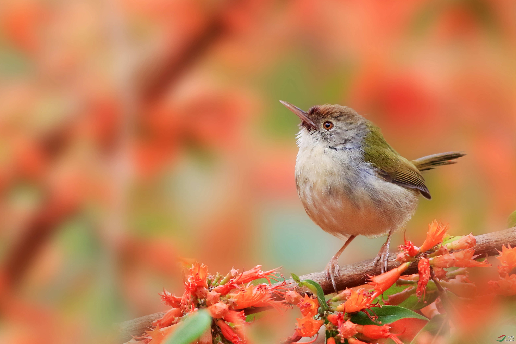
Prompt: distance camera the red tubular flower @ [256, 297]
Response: 0.210 m

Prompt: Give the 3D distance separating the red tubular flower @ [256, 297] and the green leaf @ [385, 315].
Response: 0.043 m

